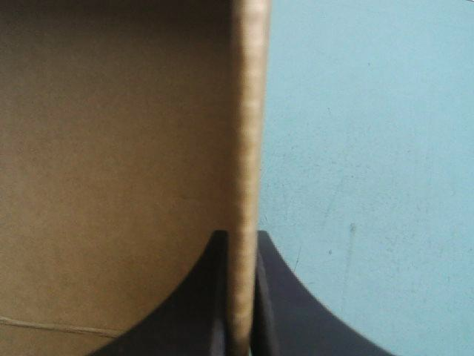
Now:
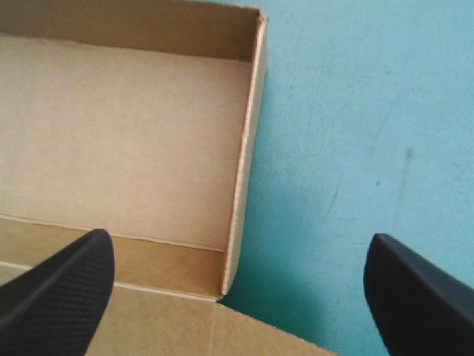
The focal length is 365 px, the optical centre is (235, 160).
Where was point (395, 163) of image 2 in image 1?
[343, 235]
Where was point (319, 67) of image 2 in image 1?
[282, 155]
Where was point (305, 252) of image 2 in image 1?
hidden
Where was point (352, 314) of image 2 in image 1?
out of view
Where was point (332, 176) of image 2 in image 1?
[294, 244]
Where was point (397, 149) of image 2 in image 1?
[343, 224]
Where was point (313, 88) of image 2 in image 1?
[277, 172]
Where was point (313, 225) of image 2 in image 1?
hidden
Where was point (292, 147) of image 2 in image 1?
[260, 218]
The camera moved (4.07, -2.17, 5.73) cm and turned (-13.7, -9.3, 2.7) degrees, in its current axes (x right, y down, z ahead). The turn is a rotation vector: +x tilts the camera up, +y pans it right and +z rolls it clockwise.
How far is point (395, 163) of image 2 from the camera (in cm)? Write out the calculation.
Same point in image 1: (343, 235)
Lens distortion: small
Without the rotation = (343, 235) rotated by (13.7, 9.3, -2.7) degrees = (410, 142)
Parallax in y = 142 − 163 = -21 px
Pixels from centre = 142 − 160 = -18 px
Depth = (focal length × move down − pixels from centre × move ahead) / parallax = (365 × (-2.17) − (-18) × 5.73) / (-21) = (-792.05 − (-103.14)) / (-21) = -688.91 / (-21) = 32.8 cm
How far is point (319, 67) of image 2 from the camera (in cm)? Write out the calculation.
Same point in image 1: (282, 155)
Lens distortion: small
Without the rotation = (282, 155) rotated by (13.7, 9.3, -2.7) degrees = (345, 60)
Parallax in x = 345 − 319 = 26 px
Pixels from centre = 345 − 235 = 110 px
Depth = (focal length × move right − pixels from centre × move ahead) / parallax = (365 × 4.07 − 110 × 5.73) / 26 = (1485.55 − 630.3) / 26 = 855.25 / 26 = 32.9 cm
